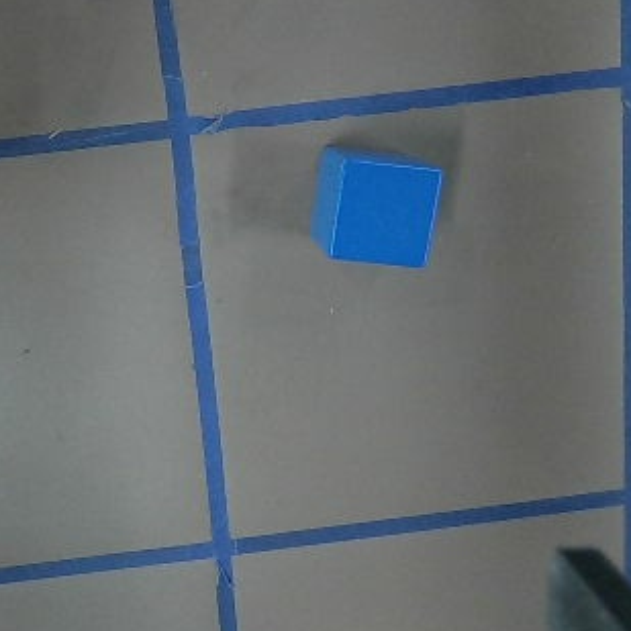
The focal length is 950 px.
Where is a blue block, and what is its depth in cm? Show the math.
Location: (376, 201)
Opposite edges: (368, 263), (383, 153)
Apparent span = sqrt((383 - 368)^2 + (263 - 153)^2) = 111 px
Actual span ≈ 5.3 cm
Depth = focal length * actual span / apparent span = 950 * 5.3 / 111 = 45.4 cm
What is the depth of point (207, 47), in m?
0.486
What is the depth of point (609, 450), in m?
0.543
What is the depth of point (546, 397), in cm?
53.4
